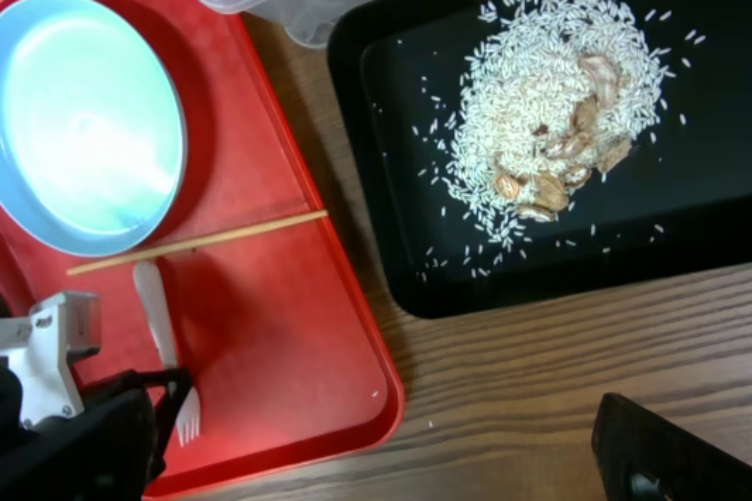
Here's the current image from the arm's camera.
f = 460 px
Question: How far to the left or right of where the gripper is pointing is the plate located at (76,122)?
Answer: left: 22.6 centimetres

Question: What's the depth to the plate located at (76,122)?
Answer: 34.3 centimetres

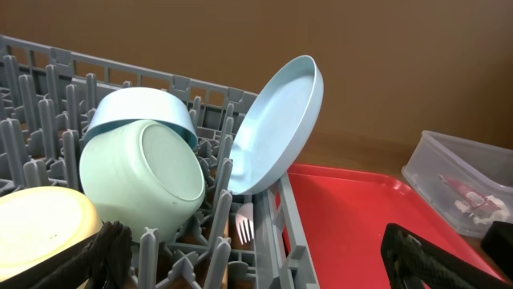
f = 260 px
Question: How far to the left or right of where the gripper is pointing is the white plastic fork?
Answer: left: 1.2 centimetres

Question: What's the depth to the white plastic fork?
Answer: 29.1 centimetres

